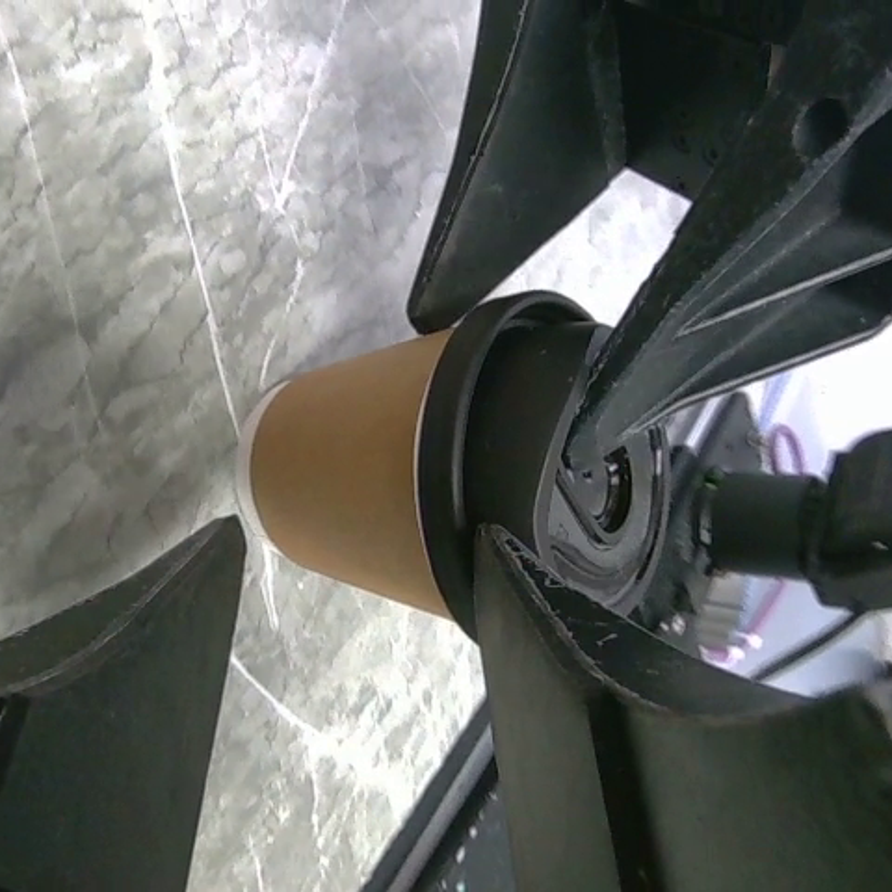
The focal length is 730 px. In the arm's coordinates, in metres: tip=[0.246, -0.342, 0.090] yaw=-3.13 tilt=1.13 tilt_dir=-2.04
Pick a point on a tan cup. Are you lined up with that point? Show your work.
Tan cup: pixel (331, 441)
Going straight down, the gripper lands at: (165, 521)
Offset right in the picture ~ 0.017 m
Offset up in the picture ~ 0.022 m
Picture right, in the arm's axes = (cos(yaw), sin(yaw)) = (cos(-3.13), sin(-3.13)) = (-1.000, -0.012)
Picture up, in the arm's axes = (-sin(yaw), cos(yaw)) = (0.012, -1.000)
Move = offset right * picture right + offset up * picture up = 0.017 * (-1.000, -0.012) + 0.022 * (0.012, -1.000) = (-0.017, -0.022) m
New position = tip + move = (0.246, -0.342) + (-0.017, -0.022) = (0.229, -0.364) m
Length of the move = sqrt((-0.017)**2 + (-0.022)**2) = 0.028 m
Lined up (within 0.02 m)? 0.028 >= 0.02, so no
